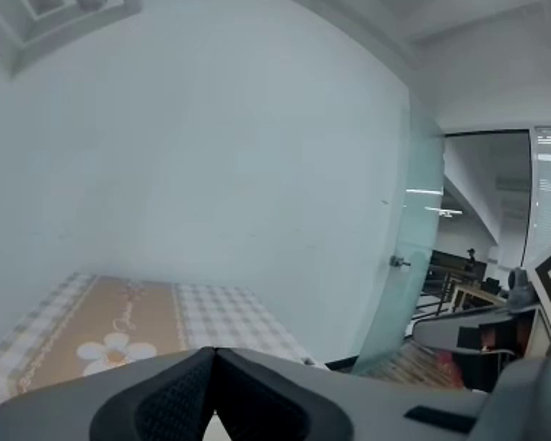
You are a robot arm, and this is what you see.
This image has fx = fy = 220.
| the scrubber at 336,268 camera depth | not in the image |
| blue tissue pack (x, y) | not found |
| distance from camera to the spot at pixel 358,201 | 1.49 meters |
| measured depth of the table at 111,328 | 0.40 meters |
| farther from lens, the spot at pixel 346,338 or the spot at pixel 319,170 | the spot at pixel 346,338 |
